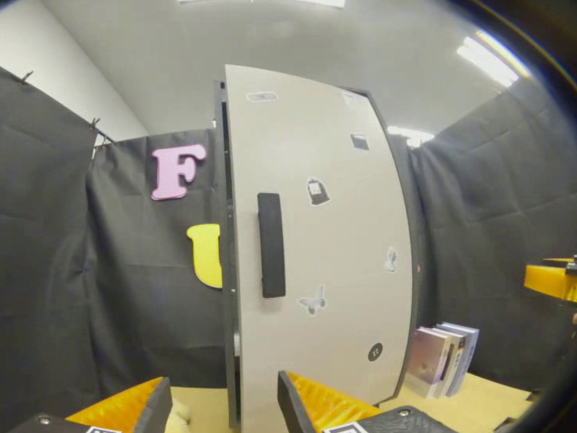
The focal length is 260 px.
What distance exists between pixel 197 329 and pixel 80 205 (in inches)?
35.75

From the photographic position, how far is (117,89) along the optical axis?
1906 mm

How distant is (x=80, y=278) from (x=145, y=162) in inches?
31.40

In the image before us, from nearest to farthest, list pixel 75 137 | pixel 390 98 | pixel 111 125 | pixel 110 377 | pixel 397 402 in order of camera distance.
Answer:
pixel 397 402 → pixel 110 377 → pixel 75 137 → pixel 111 125 → pixel 390 98

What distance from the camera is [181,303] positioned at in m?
0.96

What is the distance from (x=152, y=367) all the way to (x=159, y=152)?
128.9 centimetres

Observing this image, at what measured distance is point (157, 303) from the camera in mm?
927

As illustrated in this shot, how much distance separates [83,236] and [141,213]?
330 mm

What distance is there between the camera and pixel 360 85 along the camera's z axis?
2130mm

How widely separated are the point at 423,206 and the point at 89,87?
8.688 ft

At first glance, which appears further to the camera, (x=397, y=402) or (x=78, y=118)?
(x=78, y=118)

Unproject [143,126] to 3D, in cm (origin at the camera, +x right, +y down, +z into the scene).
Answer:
(-171.9, -136.8, 260.0)

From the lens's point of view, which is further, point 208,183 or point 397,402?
point 208,183

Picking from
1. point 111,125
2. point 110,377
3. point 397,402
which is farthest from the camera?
point 111,125

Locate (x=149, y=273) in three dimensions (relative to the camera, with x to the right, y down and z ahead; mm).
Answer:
(-619, 287, 972)

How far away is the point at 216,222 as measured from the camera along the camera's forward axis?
1.16m

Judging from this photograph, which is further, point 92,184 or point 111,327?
point 92,184

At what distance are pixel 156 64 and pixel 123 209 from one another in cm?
183.3

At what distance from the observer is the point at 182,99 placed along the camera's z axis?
2.38 metres

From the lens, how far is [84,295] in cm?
80.8

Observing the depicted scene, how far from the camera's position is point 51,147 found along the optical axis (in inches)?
28.49

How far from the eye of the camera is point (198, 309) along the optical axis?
96.3 centimetres

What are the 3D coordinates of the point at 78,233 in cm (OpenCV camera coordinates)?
(-97.5, 6.3, 87.6)
